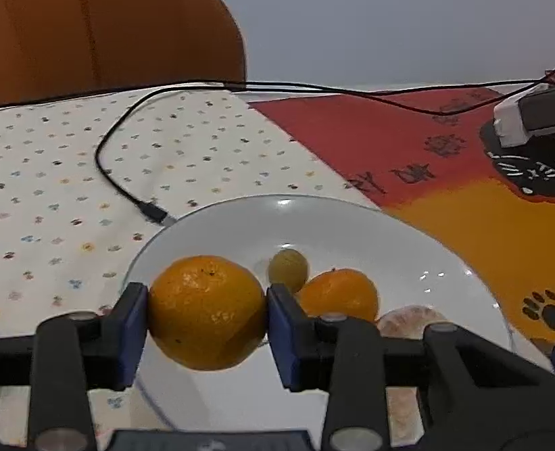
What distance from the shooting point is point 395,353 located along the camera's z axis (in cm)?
10.2

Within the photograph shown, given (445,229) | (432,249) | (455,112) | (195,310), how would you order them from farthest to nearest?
(455,112) → (445,229) → (432,249) → (195,310)

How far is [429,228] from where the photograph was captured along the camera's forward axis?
0.41 metres

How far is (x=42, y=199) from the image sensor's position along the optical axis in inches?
13.62

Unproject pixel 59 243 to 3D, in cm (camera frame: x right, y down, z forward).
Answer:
(-14.3, 1.4, 31.1)

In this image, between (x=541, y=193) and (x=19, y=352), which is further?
(x=541, y=193)

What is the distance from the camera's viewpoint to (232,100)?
0.55 m

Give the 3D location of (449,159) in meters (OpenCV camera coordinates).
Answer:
(0.188, -0.068, 0.524)

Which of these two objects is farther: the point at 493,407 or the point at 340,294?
the point at 340,294

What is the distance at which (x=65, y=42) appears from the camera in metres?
0.60

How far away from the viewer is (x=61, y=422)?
6.4cm

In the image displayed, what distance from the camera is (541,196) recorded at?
1.616 ft

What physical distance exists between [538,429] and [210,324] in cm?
9.3

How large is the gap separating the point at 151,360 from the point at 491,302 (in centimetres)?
19.1

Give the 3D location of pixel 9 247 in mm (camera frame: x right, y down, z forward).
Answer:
(-174, 18, 297)

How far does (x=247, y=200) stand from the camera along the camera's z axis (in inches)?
12.68

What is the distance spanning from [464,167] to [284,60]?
92.0 centimetres

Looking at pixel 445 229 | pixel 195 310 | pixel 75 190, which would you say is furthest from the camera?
pixel 445 229

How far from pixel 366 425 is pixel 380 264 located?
256mm

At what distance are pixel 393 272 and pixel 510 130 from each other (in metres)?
0.36

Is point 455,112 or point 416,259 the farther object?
point 455,112

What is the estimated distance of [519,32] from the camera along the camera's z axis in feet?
2.47

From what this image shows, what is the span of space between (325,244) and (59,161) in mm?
233
